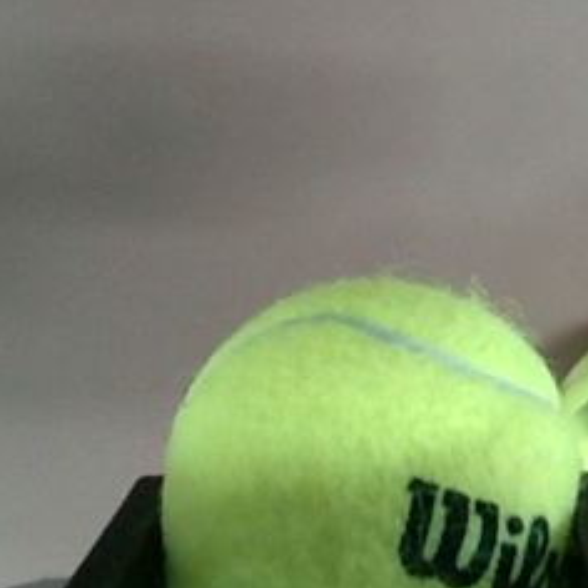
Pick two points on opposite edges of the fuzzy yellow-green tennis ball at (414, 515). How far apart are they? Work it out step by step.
Actual span ≈ 5.8 cm
Edges: (160, 515), (571, 515)
Apparent span = 571 − 160 = 411 px
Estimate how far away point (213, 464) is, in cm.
13.0
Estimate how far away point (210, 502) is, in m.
0.129
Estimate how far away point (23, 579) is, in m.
0.452
